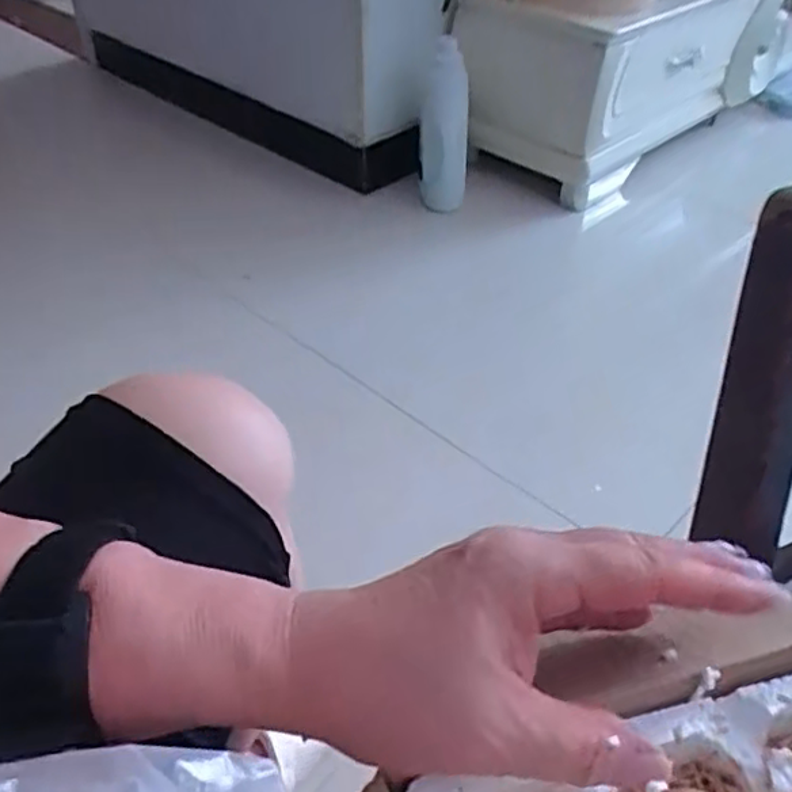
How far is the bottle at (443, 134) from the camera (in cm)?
126.6
